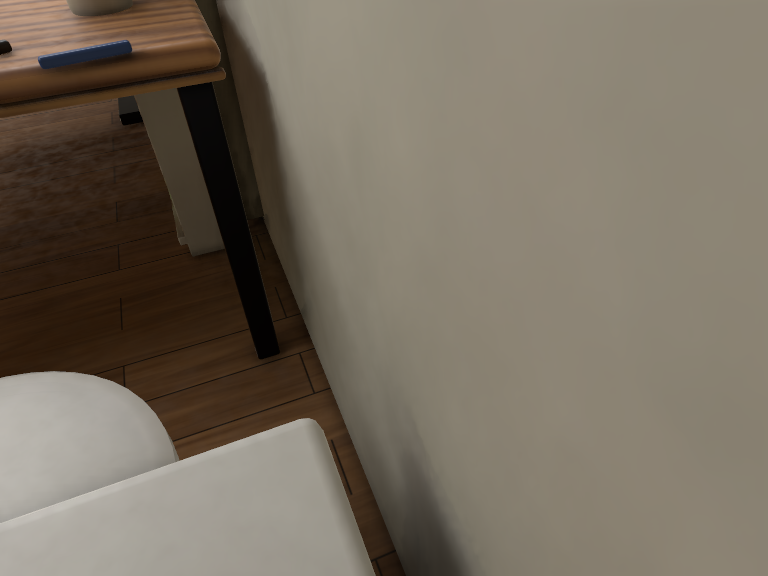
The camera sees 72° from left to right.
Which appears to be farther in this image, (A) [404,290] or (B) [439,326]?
(A) [404,290]

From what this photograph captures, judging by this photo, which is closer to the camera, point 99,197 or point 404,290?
point 404,290

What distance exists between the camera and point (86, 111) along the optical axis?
236.7 centimetres

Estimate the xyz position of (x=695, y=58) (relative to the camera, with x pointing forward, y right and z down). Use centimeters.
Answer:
(14.2, 8.4, -6.2)

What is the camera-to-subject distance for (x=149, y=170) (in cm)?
196.8

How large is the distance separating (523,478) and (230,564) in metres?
0.278

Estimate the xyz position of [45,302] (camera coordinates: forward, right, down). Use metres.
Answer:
(1.459, -0.938, 0.040)

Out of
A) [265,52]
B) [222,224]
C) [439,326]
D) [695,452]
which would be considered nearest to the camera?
[695,452]

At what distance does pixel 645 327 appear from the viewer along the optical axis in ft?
0.618

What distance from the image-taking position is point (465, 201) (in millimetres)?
296

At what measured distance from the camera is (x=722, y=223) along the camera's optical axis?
14.8cm

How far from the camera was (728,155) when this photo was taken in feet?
0.461

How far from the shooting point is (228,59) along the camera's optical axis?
51.92 inches

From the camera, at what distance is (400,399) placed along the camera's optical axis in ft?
1.916

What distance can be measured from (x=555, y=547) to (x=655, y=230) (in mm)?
222

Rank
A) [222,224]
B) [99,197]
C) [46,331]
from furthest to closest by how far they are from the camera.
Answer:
1. [99,197]
2. [46,331]
3. [222,224]

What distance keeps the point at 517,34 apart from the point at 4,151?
2509 mm

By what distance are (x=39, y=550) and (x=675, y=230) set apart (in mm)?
556

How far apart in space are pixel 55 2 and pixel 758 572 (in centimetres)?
123.1

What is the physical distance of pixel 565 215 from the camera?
8.43 inches

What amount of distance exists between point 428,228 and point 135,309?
128.3 centimetres

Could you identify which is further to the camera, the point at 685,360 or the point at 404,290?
the point at 404,290

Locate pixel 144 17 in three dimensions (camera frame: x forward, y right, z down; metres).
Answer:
(0.875, -0.398, -0.450)
